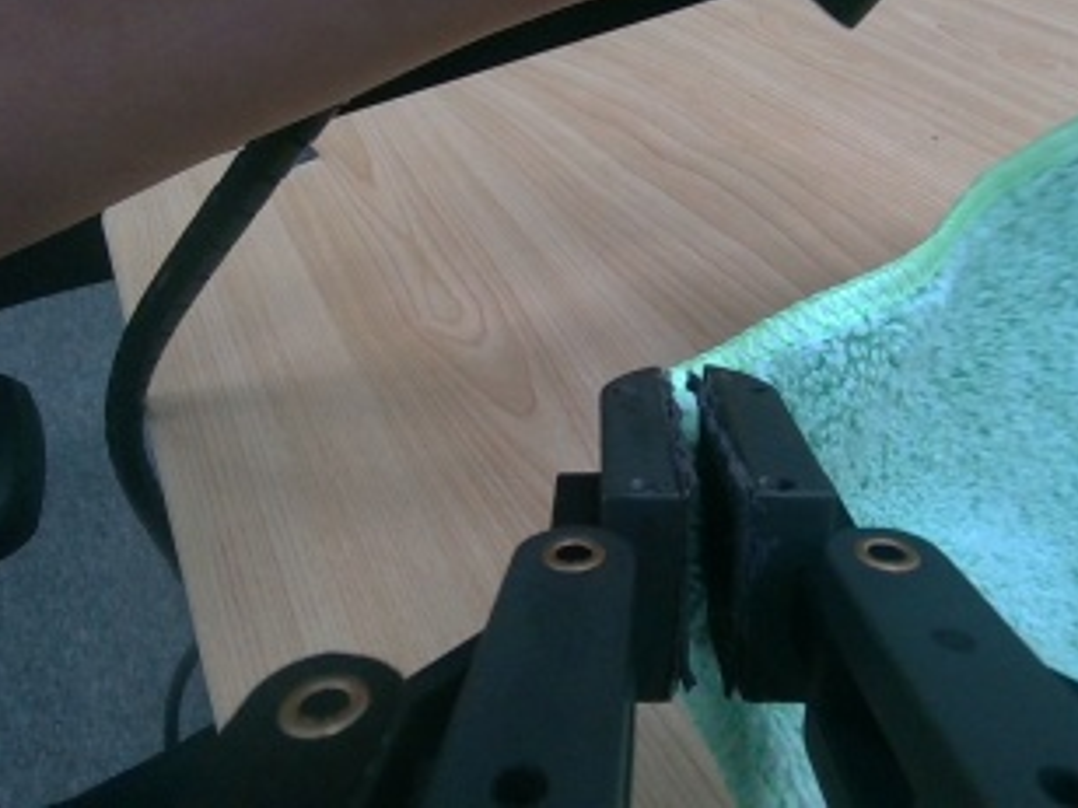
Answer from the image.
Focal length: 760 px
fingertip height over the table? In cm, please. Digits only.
7.8

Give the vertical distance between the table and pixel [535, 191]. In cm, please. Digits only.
0.0

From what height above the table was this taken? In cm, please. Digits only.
16.7

